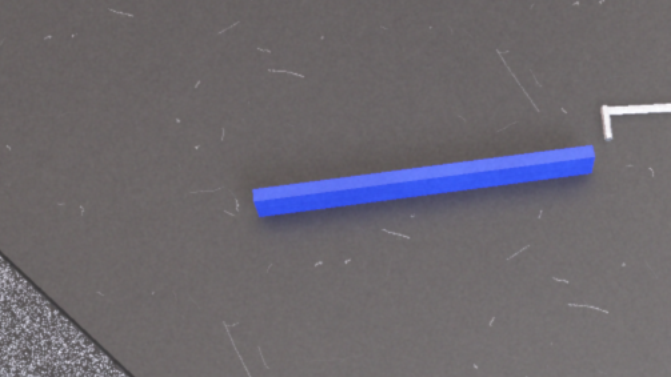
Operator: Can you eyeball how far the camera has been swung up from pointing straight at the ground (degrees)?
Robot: ~27°
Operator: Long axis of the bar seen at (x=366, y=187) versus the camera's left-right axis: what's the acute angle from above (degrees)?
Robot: ~6°
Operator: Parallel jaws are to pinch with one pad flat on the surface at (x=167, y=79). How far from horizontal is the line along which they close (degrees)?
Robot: ~90°
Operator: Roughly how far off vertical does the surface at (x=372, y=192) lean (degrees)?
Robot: ~1°
